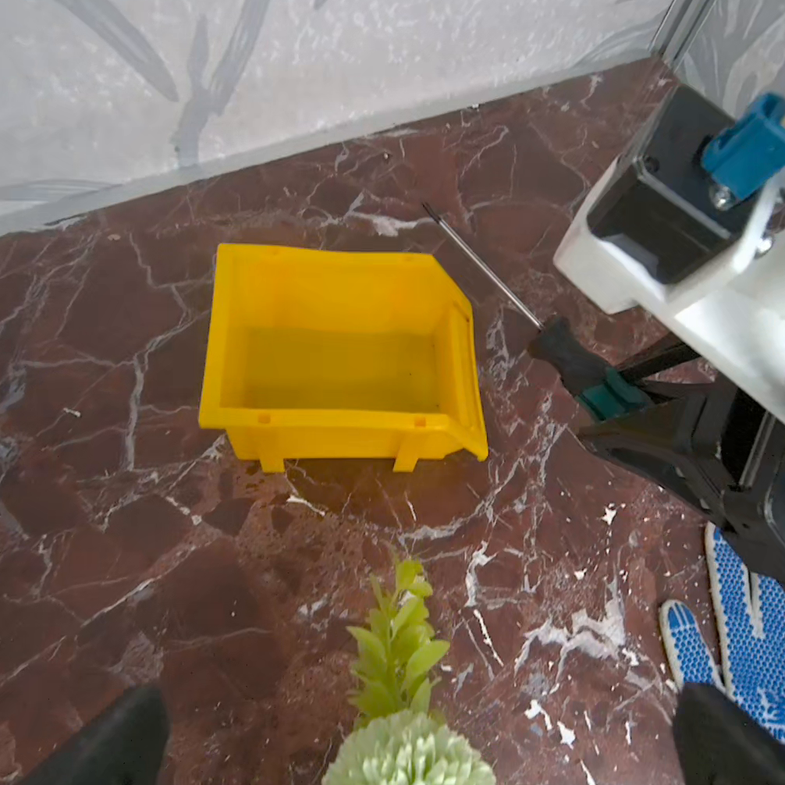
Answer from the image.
Input: What's the distance from the claw tips to the screwdriver?
a. 8.8 cm b. 19.0 cm c. 1.9 cm d. 4.1 cm
Output: b
Input: depth from camera for the bin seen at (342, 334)
a. 18.6 cm b. 40.8 cm
Output: b
Input: hand lined up w/ the bin to within 5 cm?
a. No b. Yes
Output: a
